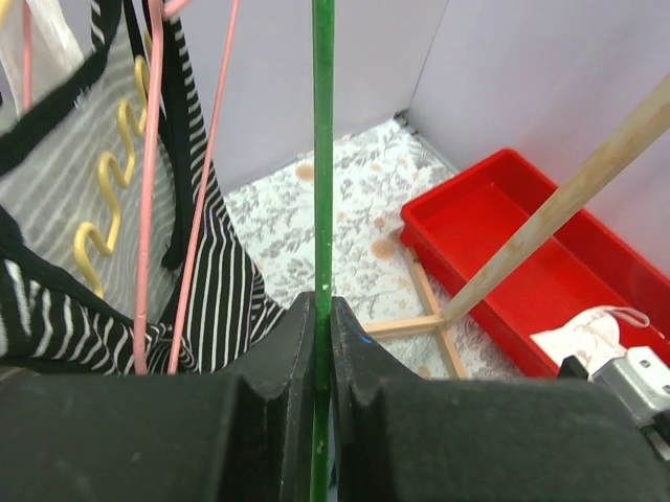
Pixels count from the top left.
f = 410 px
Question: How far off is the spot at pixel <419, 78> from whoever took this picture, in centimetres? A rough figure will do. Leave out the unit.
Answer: 84

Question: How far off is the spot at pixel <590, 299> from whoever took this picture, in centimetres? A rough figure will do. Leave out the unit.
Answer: 69

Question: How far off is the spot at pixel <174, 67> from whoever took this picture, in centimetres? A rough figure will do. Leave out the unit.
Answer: 28

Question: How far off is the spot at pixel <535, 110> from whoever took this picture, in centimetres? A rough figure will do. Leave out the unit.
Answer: 69

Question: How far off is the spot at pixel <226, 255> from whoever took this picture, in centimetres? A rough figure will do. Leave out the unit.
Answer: 33

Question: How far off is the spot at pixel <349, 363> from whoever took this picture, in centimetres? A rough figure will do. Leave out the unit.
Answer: 8

